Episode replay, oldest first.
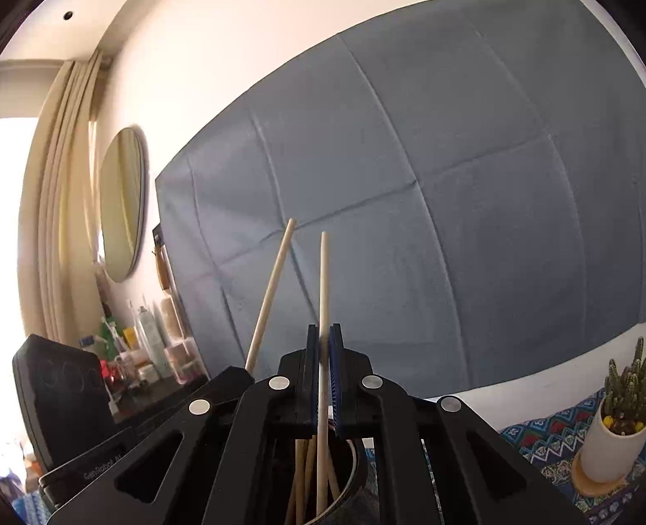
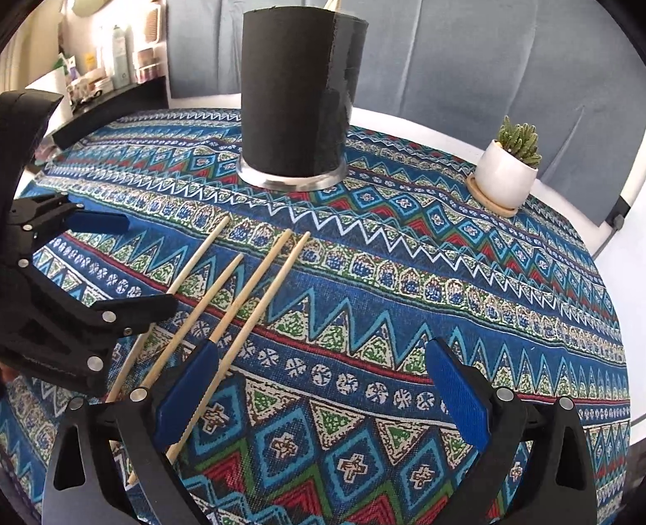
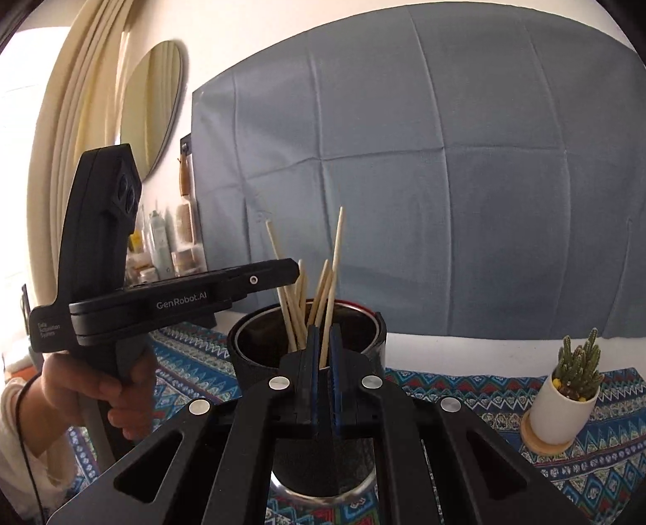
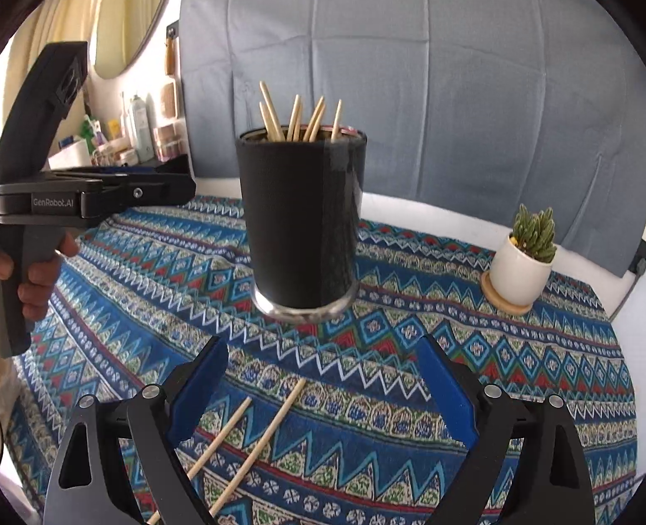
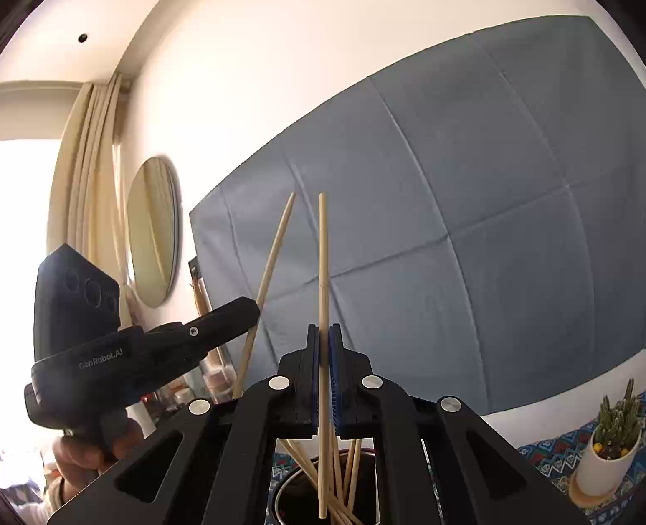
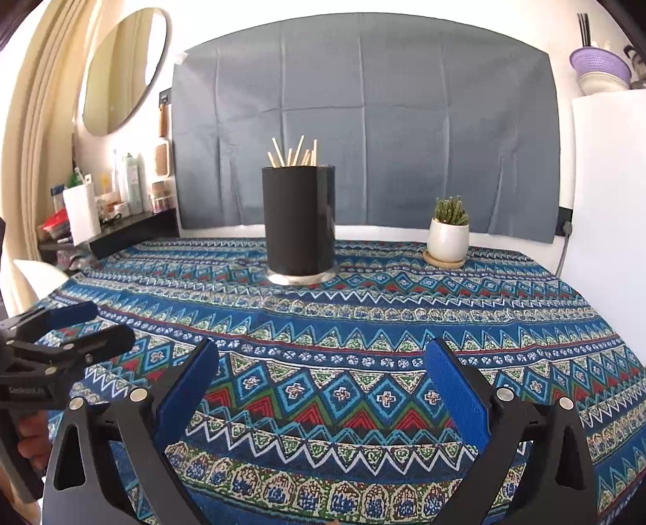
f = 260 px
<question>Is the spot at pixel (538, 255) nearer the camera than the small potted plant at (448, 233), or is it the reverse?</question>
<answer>the small potted plant at (448, 233)</answer>
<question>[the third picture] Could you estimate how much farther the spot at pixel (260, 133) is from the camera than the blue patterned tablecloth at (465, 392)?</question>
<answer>20 cm</answer>
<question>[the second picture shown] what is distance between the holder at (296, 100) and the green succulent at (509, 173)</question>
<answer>24 cm</answer>
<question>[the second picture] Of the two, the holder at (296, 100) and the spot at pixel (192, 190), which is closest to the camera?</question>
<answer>the holder at (296, 100)</answer>
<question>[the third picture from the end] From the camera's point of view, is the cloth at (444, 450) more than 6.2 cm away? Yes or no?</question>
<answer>yes</answer>
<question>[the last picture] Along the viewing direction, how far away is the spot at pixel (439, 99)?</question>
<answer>49 cm</answer>
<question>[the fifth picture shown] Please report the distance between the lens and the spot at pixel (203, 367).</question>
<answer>69 cm</answer>
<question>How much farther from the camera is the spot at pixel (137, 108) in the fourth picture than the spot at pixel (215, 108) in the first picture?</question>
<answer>7 cm</answer>
